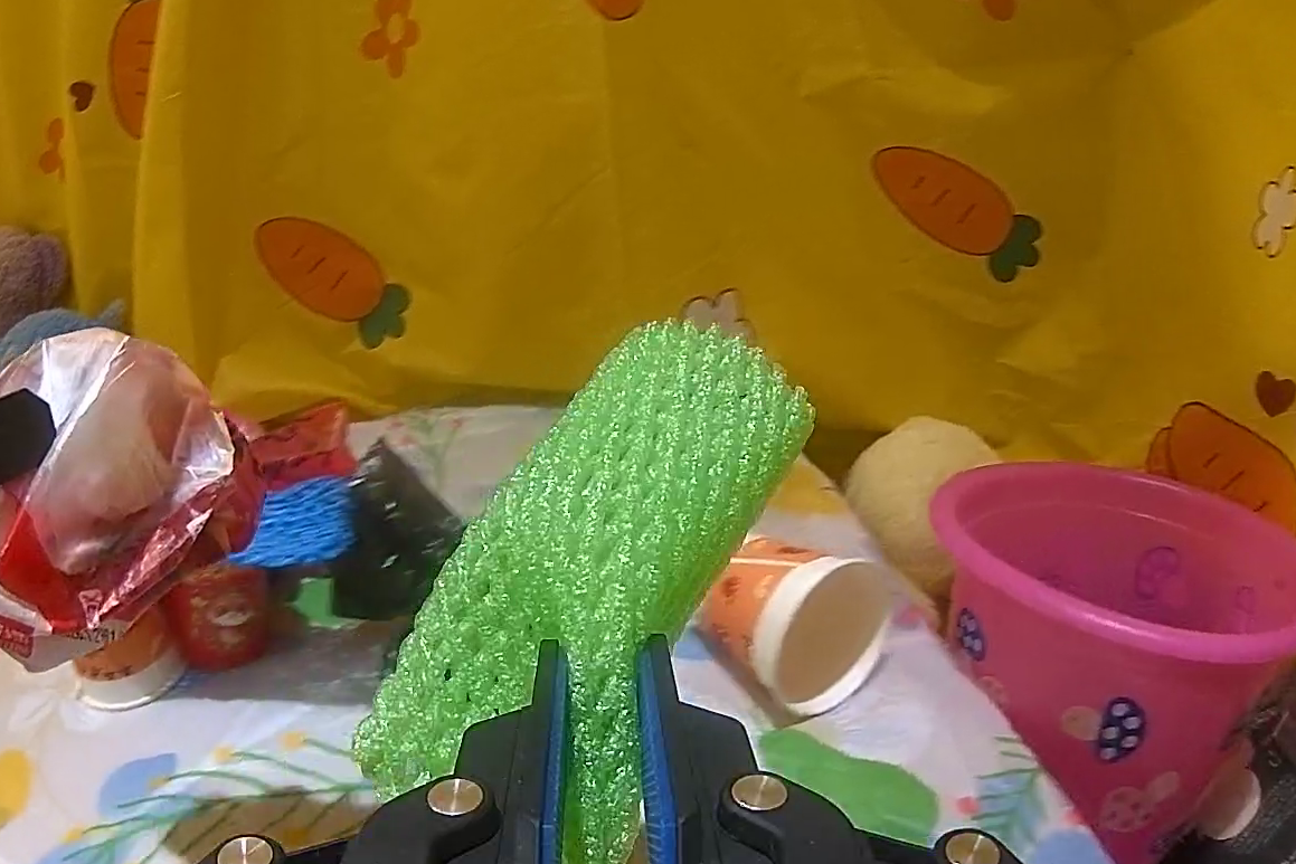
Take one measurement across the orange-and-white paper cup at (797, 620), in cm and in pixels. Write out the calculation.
Actual size ≈ 6.2 cm
Edge pixels: (752, 673), (850, 559)
Apparent size = √((850 − 752)² + (673 − 559)²) = 150 px
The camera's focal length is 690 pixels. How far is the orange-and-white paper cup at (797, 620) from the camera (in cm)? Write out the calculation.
Depth = focal length × actual size ÷ apparent size = 690 × 6.2 ÷ 150 = 28.5 cm
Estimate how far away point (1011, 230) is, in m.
0.503
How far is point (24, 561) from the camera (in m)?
0.107
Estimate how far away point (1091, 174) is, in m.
0.448
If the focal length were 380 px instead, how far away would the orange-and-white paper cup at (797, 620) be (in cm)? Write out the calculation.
Depth = focal length × actual size ÷ apparent size = 380 × 6.2 ÷ 150 = 15.7 cm
